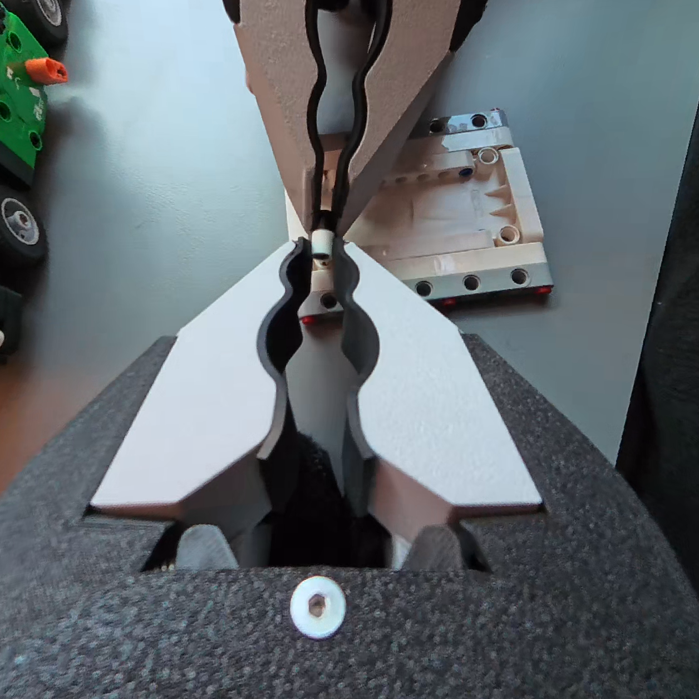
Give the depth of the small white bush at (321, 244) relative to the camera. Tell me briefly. Depth: 5.4 in.
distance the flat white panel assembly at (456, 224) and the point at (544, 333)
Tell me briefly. About 1.9 in.
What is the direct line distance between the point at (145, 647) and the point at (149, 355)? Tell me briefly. 2.1 in
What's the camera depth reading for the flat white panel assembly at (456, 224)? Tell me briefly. 6.4 in or so.
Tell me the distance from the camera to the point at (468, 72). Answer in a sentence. That's 7.0 in.
